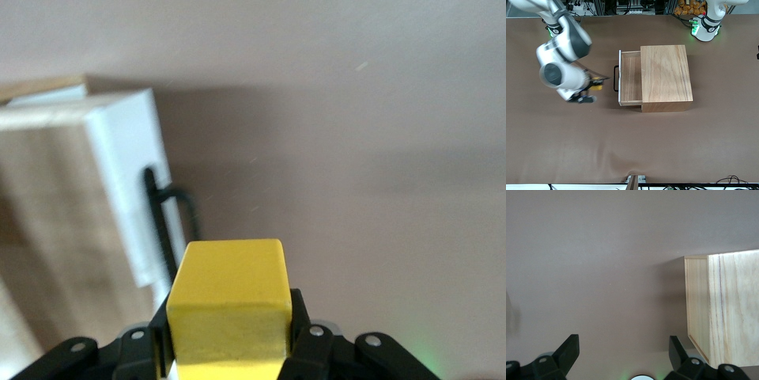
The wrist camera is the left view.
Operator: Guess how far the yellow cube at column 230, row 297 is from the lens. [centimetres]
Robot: 12.5
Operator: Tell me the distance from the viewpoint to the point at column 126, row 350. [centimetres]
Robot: 10.4
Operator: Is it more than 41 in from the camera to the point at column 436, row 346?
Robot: nope
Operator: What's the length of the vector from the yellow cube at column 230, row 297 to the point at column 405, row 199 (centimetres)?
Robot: 34.0
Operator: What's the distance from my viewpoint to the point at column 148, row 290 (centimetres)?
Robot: 28.4
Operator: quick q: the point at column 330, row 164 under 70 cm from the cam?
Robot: yep
